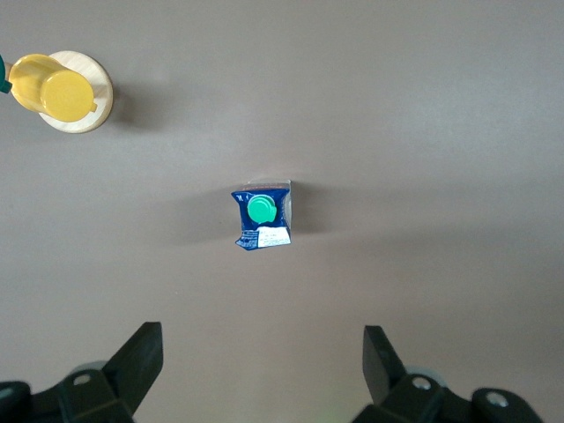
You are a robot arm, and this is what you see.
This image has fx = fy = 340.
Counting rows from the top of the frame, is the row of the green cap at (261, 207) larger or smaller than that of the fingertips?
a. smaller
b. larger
a
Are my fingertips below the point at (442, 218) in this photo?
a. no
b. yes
b
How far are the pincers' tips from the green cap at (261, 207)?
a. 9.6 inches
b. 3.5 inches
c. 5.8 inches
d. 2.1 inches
a
